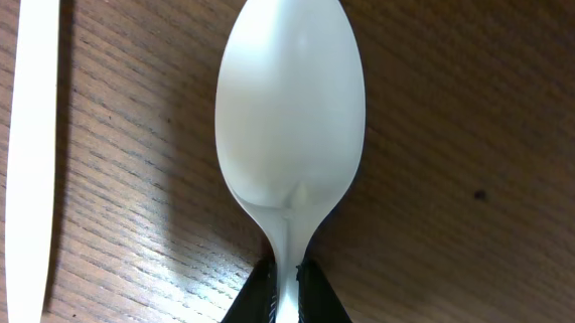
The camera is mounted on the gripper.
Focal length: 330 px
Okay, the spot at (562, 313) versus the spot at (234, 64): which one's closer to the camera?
The spot at (234, 64)
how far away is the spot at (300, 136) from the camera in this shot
Approximately 8.5 cm
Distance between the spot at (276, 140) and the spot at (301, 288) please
Approximately 3.6 cm
